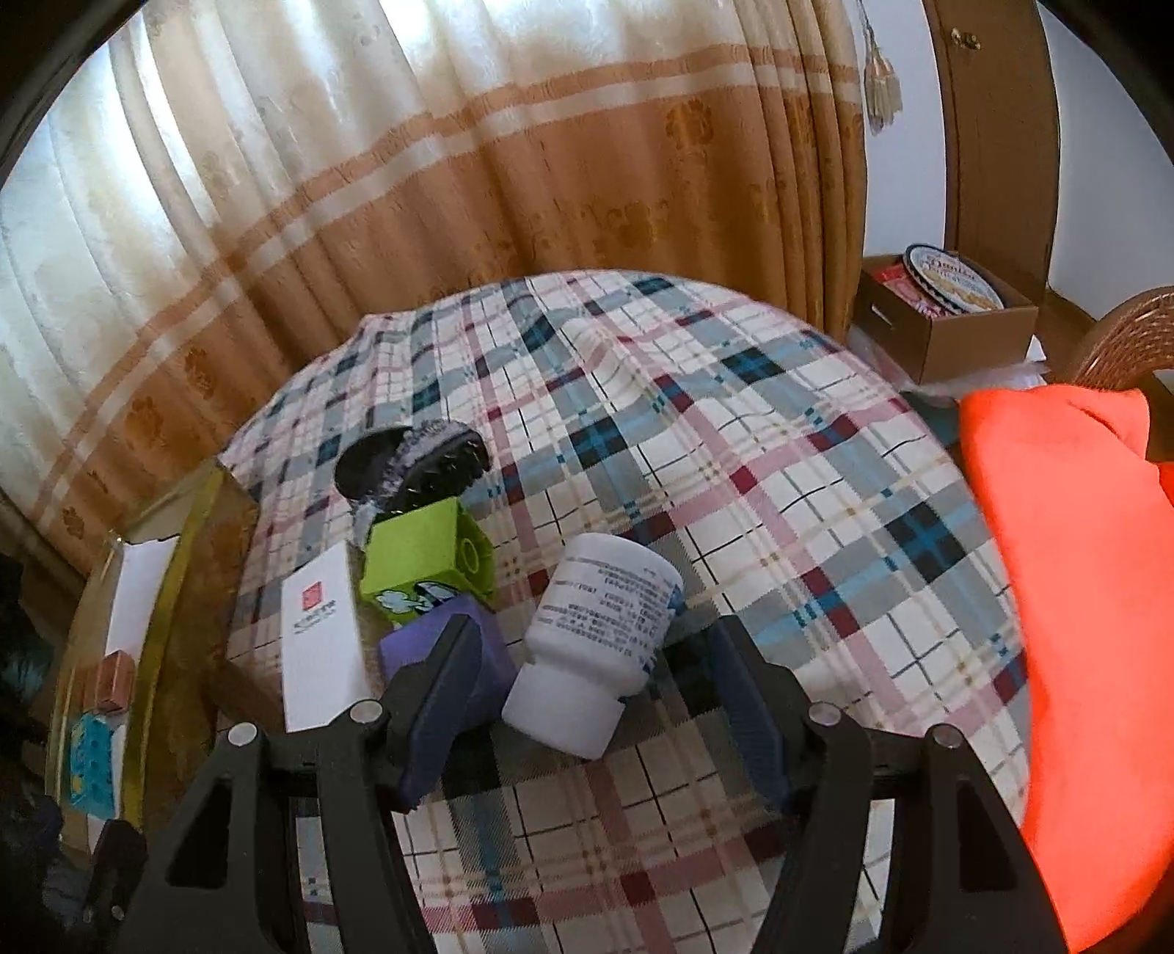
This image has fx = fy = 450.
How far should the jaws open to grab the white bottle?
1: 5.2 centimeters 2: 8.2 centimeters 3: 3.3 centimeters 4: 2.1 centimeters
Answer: 3: 3.3 centimeters
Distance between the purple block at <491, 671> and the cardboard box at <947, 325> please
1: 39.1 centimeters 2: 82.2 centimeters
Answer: 2: 82.2 centimeters
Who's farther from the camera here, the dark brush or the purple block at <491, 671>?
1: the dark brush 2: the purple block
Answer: 1: the dark brush
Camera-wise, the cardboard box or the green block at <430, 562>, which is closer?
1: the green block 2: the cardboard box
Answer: 1: the green block
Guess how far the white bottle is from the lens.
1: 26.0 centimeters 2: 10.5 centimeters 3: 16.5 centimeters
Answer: 2: 10.5 centimeters
